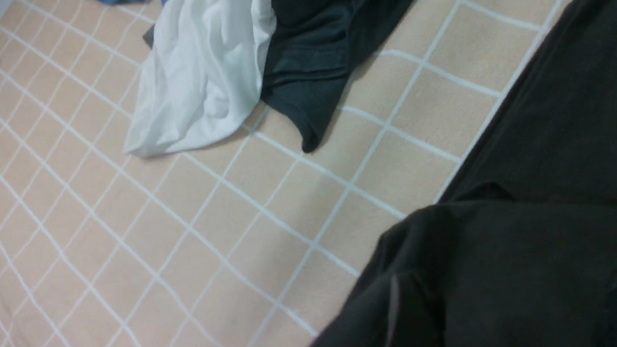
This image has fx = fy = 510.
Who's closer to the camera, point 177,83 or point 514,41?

point 514,41

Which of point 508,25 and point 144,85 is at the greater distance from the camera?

point 144,85

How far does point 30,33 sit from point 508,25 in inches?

20.4 inches

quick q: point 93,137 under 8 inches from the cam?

no

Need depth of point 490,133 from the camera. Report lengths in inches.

10.1 inches

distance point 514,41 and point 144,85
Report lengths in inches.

10.5 inches

